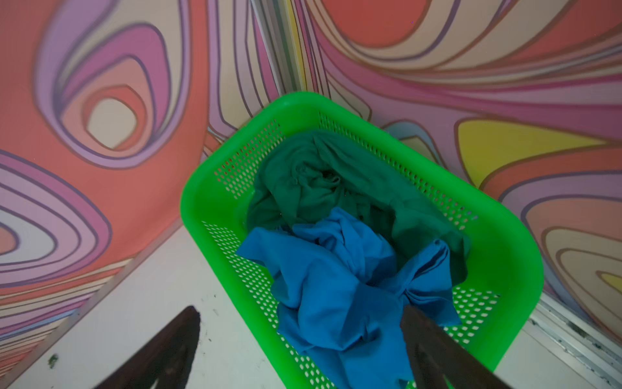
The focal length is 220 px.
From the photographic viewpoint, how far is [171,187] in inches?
15.50

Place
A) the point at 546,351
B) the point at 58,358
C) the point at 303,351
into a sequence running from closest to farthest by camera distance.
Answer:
the point at 303,351 < the point at 546,351 < the point at 58,358

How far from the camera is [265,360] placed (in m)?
0.291

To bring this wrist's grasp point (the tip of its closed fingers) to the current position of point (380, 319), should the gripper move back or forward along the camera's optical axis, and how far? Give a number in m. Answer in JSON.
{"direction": "forward", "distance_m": 0.102}

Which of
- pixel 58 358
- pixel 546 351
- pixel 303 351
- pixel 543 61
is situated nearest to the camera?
pixel 543 61

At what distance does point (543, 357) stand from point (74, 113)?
0.594m

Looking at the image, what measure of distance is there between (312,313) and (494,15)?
27.2 cm

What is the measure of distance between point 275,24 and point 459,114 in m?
0.280

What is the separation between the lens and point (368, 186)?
25.7 centimetres

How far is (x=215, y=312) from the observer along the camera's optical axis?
330 millimetres

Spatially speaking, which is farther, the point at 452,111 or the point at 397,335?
the point at 452,111

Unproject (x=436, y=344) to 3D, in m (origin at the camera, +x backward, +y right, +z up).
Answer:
(-0.072, 0.046, -0.047)

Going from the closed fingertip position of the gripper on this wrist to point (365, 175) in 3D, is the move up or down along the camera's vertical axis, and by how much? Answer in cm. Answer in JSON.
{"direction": "up", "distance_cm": 7.1}

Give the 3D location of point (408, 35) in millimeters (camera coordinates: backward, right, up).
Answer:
(-211, 107, 144)

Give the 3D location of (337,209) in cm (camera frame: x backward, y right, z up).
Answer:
(-26.2, 4.7, -1.7)

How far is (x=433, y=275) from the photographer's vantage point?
230mm

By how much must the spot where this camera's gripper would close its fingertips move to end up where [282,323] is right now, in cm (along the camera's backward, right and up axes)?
(-13.4, -1.5, -7.6)

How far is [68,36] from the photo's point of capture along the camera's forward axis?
0.726ft

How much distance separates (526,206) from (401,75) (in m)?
0.188

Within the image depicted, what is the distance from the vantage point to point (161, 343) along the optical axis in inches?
2.84

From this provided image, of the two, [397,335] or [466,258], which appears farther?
[466,258]

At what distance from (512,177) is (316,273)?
0.221 meters

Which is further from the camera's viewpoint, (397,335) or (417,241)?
(417,241)

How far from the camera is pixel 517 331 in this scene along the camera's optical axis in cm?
18.2

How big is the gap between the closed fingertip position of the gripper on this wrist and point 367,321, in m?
0.141

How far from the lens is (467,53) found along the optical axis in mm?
184

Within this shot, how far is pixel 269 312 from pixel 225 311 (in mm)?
124
